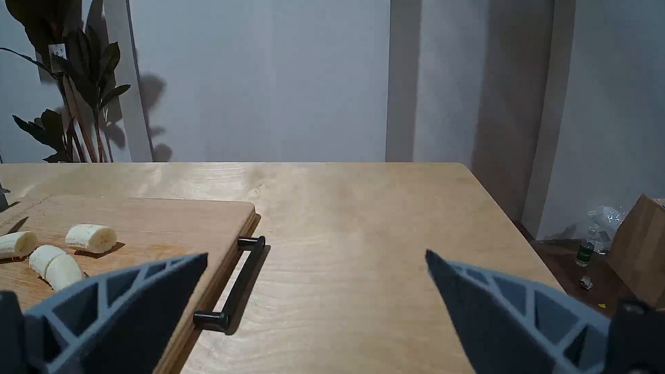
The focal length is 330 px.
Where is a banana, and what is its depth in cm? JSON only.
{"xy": [93, 239], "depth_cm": 30.7}
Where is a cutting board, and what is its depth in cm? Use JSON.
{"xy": [154, 229], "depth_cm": 35.9}
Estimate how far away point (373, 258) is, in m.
0.331
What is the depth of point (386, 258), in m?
0.330
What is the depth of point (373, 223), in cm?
39.0
